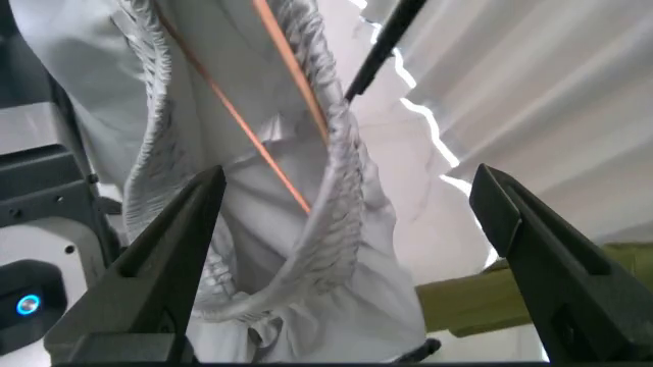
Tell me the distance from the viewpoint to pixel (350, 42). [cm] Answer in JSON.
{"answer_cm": 165.8}
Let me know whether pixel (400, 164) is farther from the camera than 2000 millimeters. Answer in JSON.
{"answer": false}
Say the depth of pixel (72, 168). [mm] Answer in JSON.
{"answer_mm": 324}
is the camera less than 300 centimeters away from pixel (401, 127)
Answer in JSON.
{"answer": true}
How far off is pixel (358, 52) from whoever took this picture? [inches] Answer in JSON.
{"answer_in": 64.6}
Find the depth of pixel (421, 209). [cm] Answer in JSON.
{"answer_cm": 134.1}
